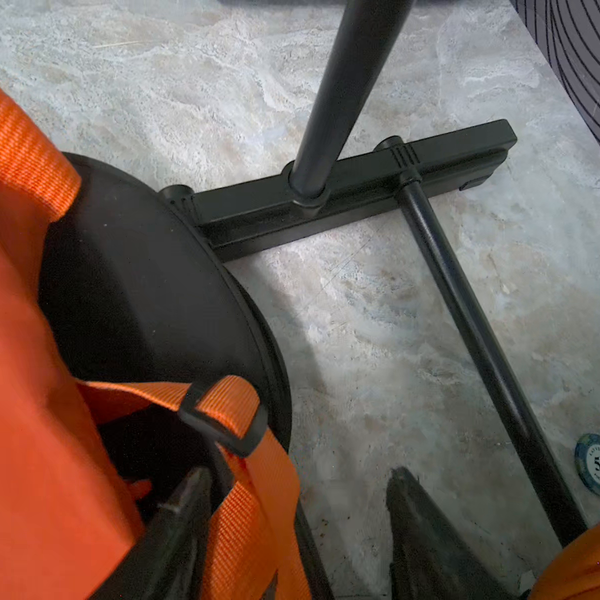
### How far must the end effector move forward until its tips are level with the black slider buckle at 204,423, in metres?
0.014 m

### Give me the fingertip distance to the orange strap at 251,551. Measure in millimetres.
23 mm

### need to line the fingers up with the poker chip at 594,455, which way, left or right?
Right

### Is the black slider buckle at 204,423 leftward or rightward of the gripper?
Left

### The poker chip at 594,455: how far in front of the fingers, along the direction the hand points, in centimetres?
11.8 cm

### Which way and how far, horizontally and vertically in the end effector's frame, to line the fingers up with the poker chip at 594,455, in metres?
Right 0.229 m, down 0.128 m

